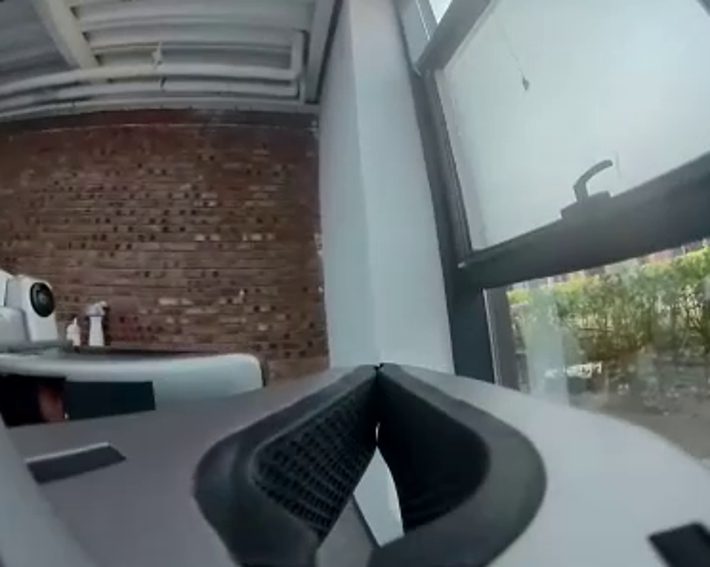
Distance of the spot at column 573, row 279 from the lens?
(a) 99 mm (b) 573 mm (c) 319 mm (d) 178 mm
(b) 573 mm
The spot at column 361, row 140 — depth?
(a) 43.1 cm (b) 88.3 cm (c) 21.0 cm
(b) 88.3 cm
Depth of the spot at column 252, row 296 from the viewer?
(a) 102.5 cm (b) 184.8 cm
(b) 184.8 cm
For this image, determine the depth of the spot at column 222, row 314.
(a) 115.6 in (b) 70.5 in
(b) 70.5 in
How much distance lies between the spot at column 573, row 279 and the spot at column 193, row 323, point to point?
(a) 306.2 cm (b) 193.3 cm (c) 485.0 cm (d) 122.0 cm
(b) 193.3 cm
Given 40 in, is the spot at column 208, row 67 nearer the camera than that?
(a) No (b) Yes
(a) No
